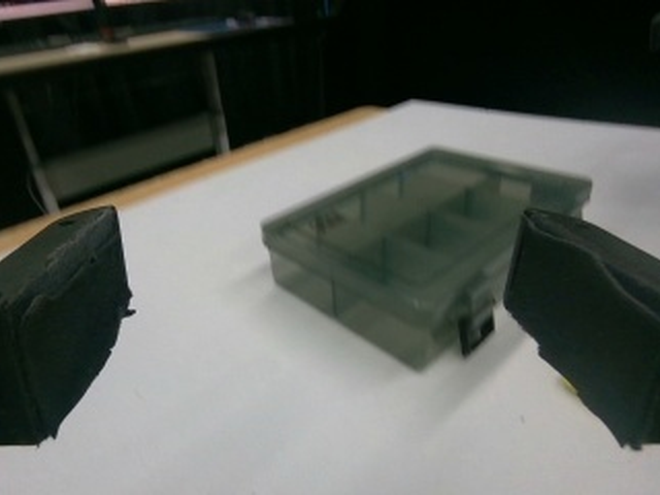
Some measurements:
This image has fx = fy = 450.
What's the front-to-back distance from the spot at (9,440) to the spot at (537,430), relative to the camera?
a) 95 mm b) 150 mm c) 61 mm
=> b)
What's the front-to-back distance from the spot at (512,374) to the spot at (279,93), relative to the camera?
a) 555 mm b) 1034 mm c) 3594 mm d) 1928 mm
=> d)
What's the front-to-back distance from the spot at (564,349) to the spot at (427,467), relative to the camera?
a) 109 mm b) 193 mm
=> a)
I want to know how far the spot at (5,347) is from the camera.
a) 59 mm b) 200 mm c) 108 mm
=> a)
